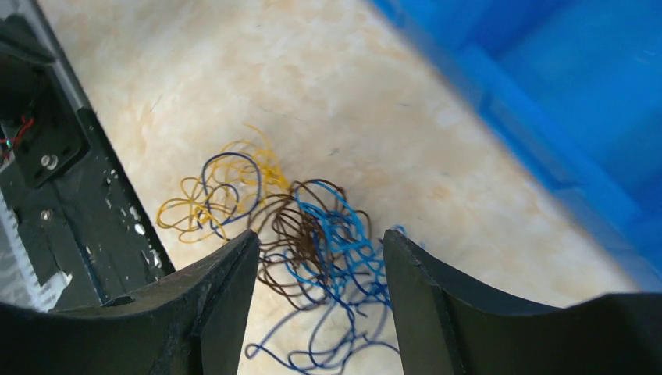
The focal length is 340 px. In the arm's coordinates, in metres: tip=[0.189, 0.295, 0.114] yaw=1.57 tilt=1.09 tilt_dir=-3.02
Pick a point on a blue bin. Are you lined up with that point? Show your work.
Blue bin: at (550, 62)
Spot straight below the gripper: (355, 246)
Gap right in the image ≈ 0.142 m
Gap up in the image ≈ 0.125 m
Image right, in the arm's axes = (cos(yaw), sin(yaw)) = (cos(1.57), sin(1.57)) = (0.001, 1.000)
Image up, in the arm's axes = (-sin(yaw), cos(yaw)) = (-1.000, 0.001)
Move = gap right × image right + gap up × image up = 0.142 × (0.001, 1.000) + 0.125 × (-1.000, 0.001) = (-0.125, 0.142) m
Goal = tip + move = (0.189, 0.295) + (-0.125, 0.142) = (0.064, 0.437) m
Length of the move = √((-0.125)² + 0.142²) = 0.189 m
Lined up (within 0.02 m)? 0.189 ≥ 0.02, so no
